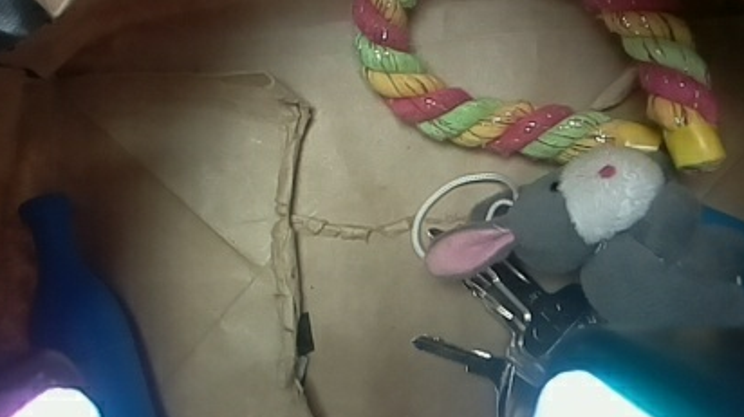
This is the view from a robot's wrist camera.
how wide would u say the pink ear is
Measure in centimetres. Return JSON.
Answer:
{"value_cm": 1.2}
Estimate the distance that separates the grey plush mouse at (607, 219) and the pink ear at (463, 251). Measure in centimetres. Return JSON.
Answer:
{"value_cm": 3.8}
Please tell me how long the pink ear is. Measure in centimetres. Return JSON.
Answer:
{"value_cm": 2.2}
